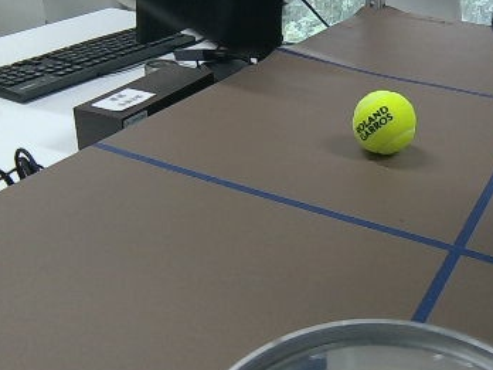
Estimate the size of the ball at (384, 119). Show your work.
Real size ≈ 6.6 cm
Edges: (384, 91), (384, 153)
Size in the image = 153 - 91 = 62 px
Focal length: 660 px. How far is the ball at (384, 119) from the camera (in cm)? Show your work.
Depth = focal length * real size / size in the image = 660 * 6.6 / 62 = 70.3 cm
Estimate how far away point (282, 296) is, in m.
0.49
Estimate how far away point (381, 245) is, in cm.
55.9
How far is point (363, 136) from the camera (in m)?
0.70
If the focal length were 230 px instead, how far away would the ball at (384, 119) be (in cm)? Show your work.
Depth = focal length * real size / size in the image = 230 * 6.6 / 62 = 24.5 cm
